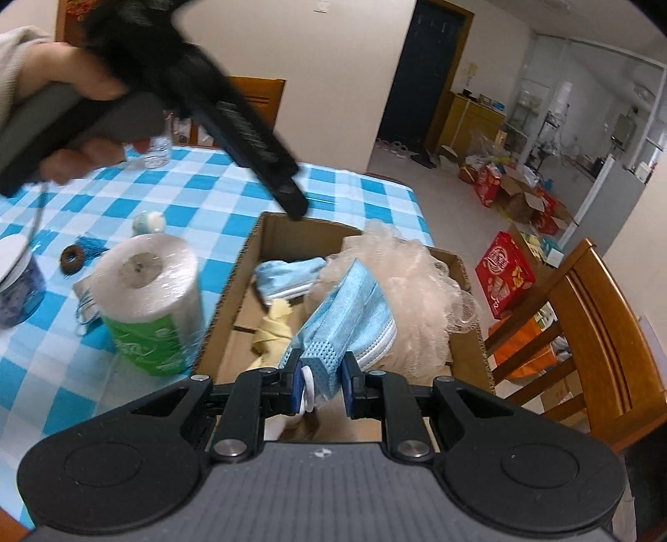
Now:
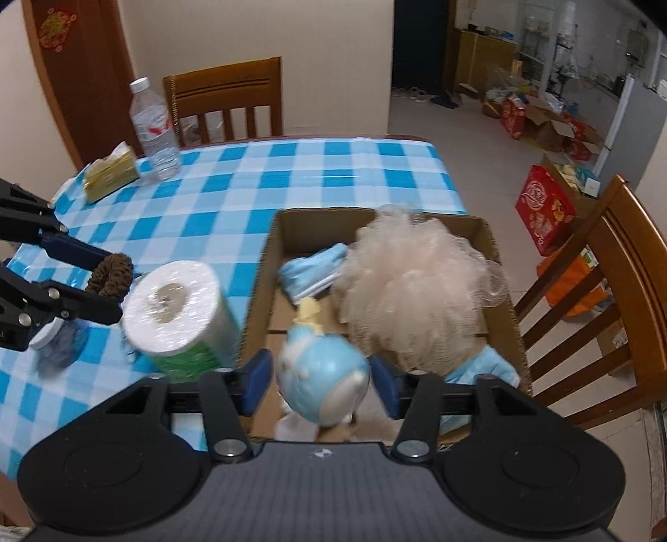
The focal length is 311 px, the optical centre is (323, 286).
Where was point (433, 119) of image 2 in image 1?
[410, 175]
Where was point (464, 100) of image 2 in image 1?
[443, 162]
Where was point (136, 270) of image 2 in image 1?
[106, 245]
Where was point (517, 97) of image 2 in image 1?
[495, 167]
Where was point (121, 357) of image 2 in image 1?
[72, 326]
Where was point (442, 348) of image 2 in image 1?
[414, 362]
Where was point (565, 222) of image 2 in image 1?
[522, 288]
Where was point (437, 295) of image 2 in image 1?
[416, 307]
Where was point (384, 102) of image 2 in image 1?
[366, 150]
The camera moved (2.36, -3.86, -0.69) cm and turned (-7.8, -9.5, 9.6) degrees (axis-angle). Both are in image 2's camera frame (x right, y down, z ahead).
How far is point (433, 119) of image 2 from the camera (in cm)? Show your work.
Same point in image 1: (410, 175)
Lens distortion: too large to triangulate
Depth by eye: about 242.4 cm
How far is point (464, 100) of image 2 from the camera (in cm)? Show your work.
Same point in image 1: (443, 162)
Lens distortion: too large to triangulate
Depth by eye: about 278.9 cm
